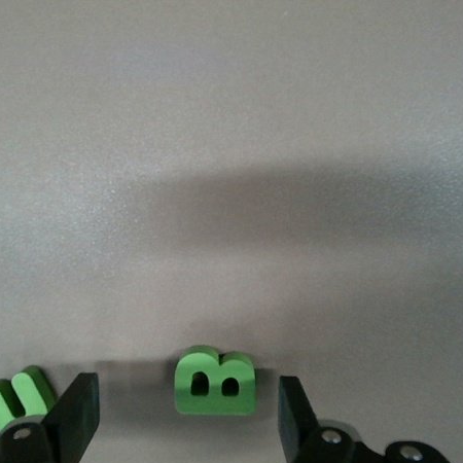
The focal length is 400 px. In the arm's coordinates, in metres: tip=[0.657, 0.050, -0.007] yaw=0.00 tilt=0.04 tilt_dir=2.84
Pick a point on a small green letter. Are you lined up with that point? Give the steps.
Small green letter: at (213, 385)
Going straight down, the gripper lands at: (188, 402)
Error right in the image ≈ 0.011 m
Error up in the image ≈ 0.012 m
Image right, in the arm's axes = (cos(yaw), sin(yaw)) = (cos(0.00), sin(0.00)) = (1.000, 0.000)
Image up, in the arm's axes = (-sin(yaw), cos(yaw)) = (0.000, 1.000)
Move = error right * image right + error up * image up = 0.011 * (1.000, 0.000) + 0.012 * (0.000, 1.000) = (0.011, 0.012) m
Target = tip + move = (0.657, 0.050) + (0.011, 0.012) = (0.668, 0.062) m
Distance to move = sqrt(0.011^2 + 0.012^2) = 0.016 m
Lined up (within 0.02 m)? 0.016 < 0.02, so yes
